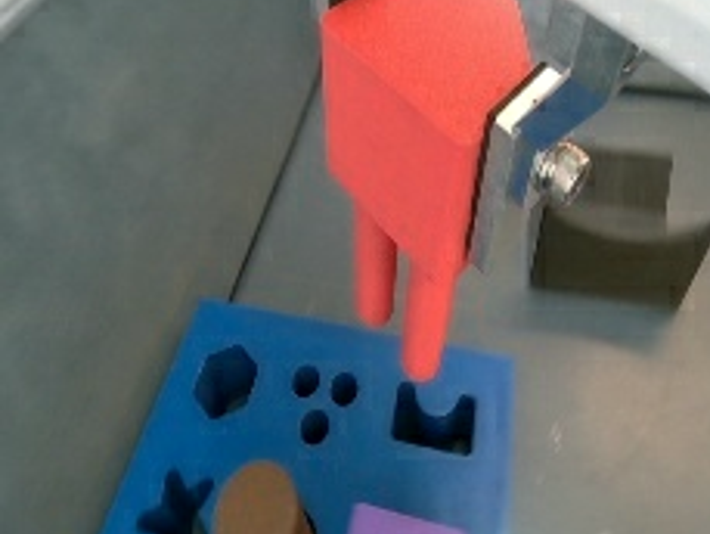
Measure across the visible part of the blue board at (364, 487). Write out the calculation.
Actual span ~ 23.0 cm
Edges: (125, 479), (506, 492)
Span in the image = sqrt((506 - 125)**2 + (492 - 479)**2) = 381 px
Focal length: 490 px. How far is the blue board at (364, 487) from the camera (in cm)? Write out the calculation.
Depth = focal length * actual span / span in the image = 490 * 23.0 / 381 = 29.6 cm
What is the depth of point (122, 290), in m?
0.35
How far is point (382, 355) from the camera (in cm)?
32.9
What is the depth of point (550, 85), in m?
0.10
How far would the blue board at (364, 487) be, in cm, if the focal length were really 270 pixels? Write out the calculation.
Depth = focal length * actual span / span in the image = 270 * 23.0 / 381 = 16.3 cm
